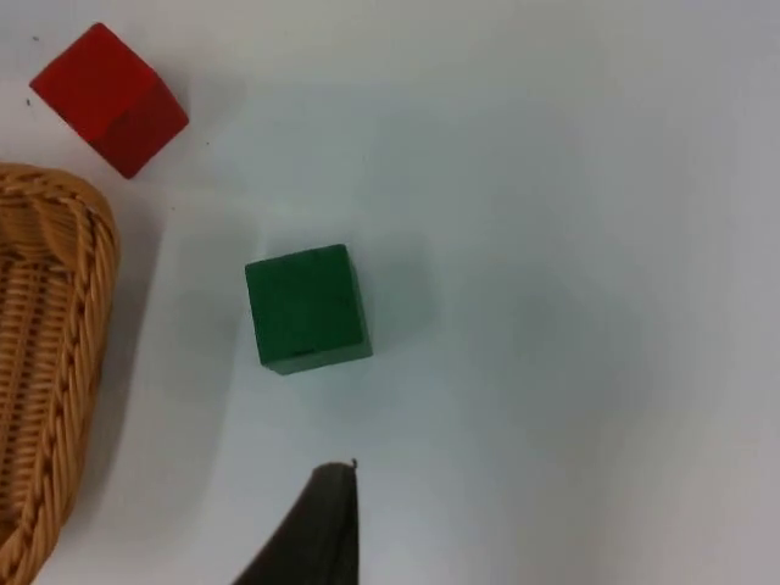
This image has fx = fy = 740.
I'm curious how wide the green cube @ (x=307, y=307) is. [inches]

Just about 2.0 inches.

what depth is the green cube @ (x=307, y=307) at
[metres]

The green cube @ (x=307, y=307) sits about 0.343 metres away.

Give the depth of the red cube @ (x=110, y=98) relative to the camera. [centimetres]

36.8 centimetres from the camera.

